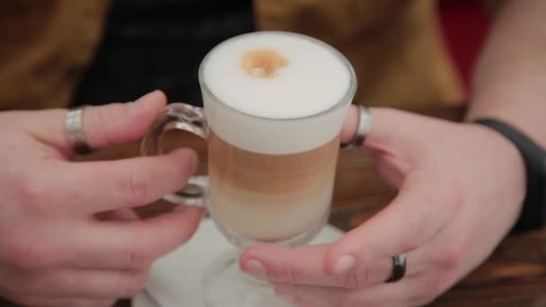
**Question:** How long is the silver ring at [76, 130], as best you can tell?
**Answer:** 2.2 centimetres

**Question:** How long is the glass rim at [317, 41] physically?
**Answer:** 7.0 centimetres

